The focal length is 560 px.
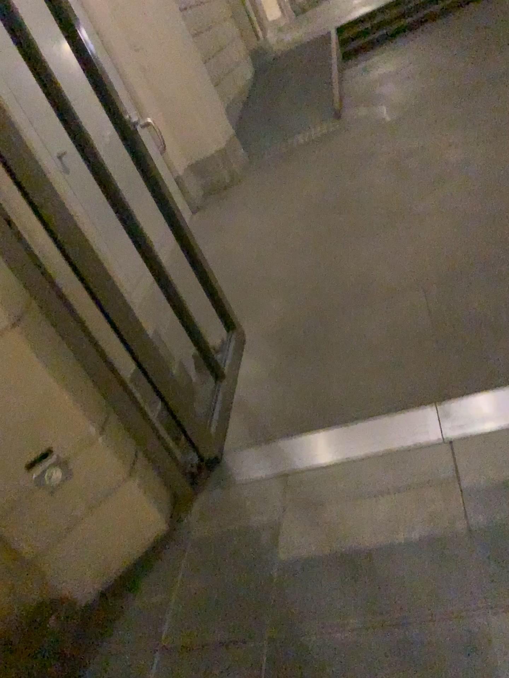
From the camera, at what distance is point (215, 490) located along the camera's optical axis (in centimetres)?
185

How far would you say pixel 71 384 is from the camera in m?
1.57

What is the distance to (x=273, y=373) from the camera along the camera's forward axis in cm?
229

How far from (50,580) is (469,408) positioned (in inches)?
51.8

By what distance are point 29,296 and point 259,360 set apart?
1.13 metres

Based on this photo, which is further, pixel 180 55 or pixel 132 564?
pixel 180 55

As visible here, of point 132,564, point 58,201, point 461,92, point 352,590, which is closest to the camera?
point 352,590

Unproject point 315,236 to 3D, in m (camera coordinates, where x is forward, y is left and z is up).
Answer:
(3.33, -0.37, 0.57)

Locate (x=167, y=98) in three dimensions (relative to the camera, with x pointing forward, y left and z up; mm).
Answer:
(4641, 710, 1931)

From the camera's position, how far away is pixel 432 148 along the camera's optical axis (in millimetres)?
3719

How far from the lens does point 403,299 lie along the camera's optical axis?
2.33 metres

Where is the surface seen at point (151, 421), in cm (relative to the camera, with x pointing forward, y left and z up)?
(196, 36, -31)

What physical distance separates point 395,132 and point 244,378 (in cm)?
294

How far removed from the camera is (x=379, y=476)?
5.28 ft

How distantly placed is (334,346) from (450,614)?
119 centimetres

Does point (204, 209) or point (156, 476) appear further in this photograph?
point (204, 209)

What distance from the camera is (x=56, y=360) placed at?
1.54 meters

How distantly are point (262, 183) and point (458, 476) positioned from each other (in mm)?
3682

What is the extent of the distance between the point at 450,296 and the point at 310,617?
1346mm

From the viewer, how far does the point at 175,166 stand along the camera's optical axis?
490cm

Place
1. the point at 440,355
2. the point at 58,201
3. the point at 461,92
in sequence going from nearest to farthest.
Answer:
the point at 58,201 → the point at 440,355 → the point at 461,92

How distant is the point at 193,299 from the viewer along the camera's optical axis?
8.41 feet

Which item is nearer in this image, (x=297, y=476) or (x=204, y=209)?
(x=297, y=476)
